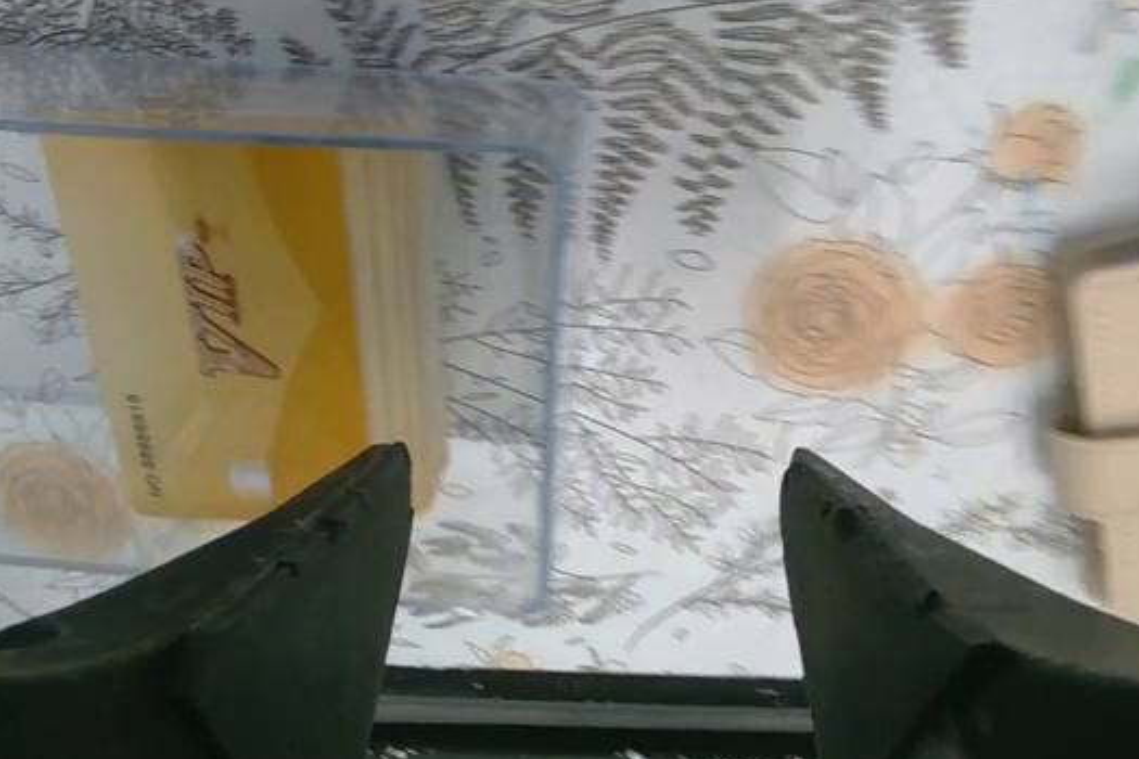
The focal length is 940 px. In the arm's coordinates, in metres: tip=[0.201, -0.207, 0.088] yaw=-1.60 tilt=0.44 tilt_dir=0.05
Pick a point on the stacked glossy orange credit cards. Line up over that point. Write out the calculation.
Stacked glossy orange credit cards: pixel (248, 328)
Where the gripper would land: (606, 290)
Offset right in the picture: about -0.067 m
Offset up in the picture: about 0.008 m (measured in the arm's xy plane; from this camera angle, the point appears below the landing spot)
Picture right, in the arm's axes = (cos(yaw), sin(yaw)) = (cos(-1.60), sin(-1.60)) = (-0.029, -1.000)
Picture up, in the arm's axes = (-sin(yaw), cos(yaw)) = (1.000, -0.029)
Move = offset right * picture right + offset up * picture up = -0.067 * (-0.029, -1.000) + 0.008 * (1.000, -0.029) = (0.010, 0.067) m
Target = tip + move = (0.201, -0.207) + (0.010, 0.067) = (0.211, -0.140) m
Length of the move = sqrt(0.010^2 + 0.067^2) = 0.068 m
Lined up to begin with (within 0.02 m)? 0.068 >= 0.02, so no
